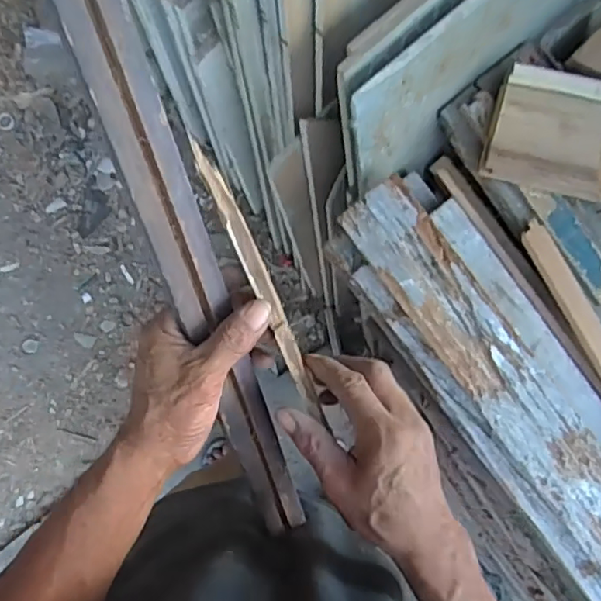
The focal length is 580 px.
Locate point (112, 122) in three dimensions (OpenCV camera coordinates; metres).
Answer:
(-0.108, -0.098, 0.338)

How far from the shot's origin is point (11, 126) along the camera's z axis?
1.425 metres

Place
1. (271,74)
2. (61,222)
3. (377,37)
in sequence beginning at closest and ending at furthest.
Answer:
(377,37), (271,74), (61,222)

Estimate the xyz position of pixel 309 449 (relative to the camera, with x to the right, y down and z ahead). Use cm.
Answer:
(0.4, 10.5, 39.2)

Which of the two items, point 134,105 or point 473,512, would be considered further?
point 473,512

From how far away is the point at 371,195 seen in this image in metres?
0.763

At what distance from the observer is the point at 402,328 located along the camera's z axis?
2.590 ft

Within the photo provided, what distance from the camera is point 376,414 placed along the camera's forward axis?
0.380m

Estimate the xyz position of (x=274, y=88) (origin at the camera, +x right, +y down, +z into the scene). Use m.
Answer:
(-0.043, -0.288, 0.868)

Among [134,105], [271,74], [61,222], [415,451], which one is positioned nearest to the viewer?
[134,105]

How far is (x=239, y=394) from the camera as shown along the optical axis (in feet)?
1.416

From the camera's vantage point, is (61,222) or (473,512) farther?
(61,222)

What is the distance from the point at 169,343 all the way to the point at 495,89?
615mm

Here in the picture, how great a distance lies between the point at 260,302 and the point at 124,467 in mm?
142

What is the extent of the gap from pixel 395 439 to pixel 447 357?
1.299 feet

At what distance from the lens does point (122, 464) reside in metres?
0.362

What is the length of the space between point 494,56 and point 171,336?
62.4 cm

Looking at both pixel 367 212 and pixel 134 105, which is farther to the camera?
pixel 367 212

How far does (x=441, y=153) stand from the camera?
0.869 metres

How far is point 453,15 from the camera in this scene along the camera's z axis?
0.720 m

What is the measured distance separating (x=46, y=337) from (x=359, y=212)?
925 mm

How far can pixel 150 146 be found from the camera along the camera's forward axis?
0.351 m

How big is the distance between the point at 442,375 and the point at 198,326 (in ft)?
1.542
